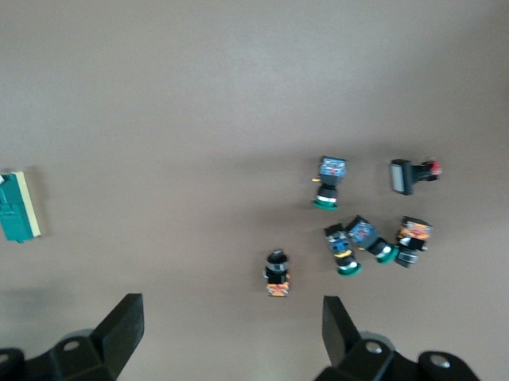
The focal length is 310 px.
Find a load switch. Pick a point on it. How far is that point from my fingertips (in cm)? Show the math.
Where the fingertips would meet: at (236, 303), depth ≈ 16.4 cm
Load switch: at (17, 208), depth ≈ 52.0 cm
Ahead = object depth − fingertip depth = 52.0 − 16.4 = 35.6 cm
Right of the fingertips ≈ -39.7 cm
Down from the fingertips ≈ -3.1 cm
Straight-line distance = √(ahead² + right² + down²) = √(35.6² + (-39.7)² + (-3.1)²) = 53.4 cm
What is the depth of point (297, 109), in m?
0.461
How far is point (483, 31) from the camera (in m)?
0.410
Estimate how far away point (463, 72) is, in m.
0.425
